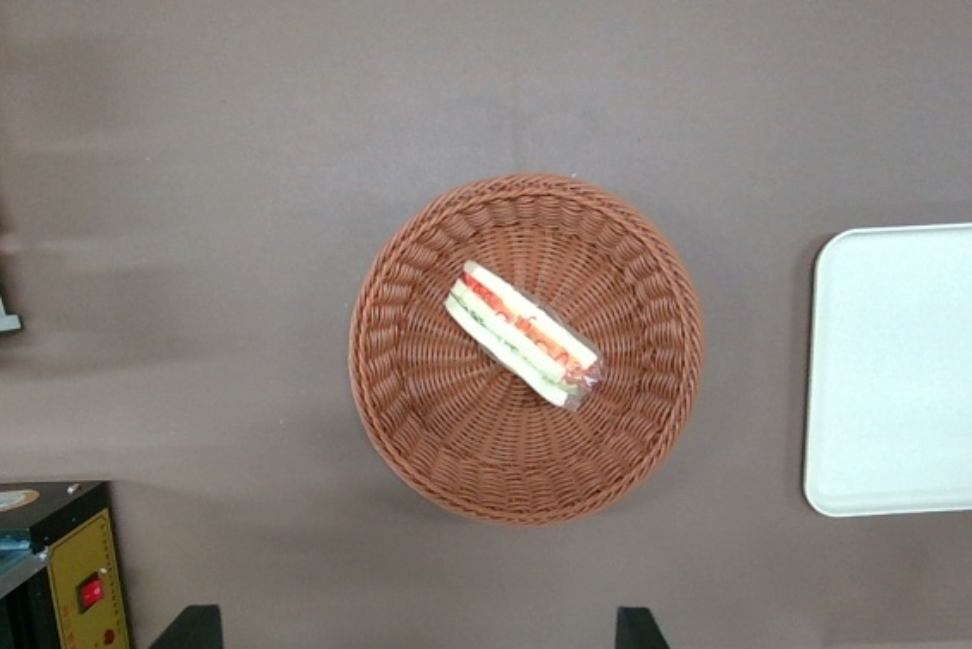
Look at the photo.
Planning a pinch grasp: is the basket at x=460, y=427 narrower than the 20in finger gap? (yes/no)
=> Yes.
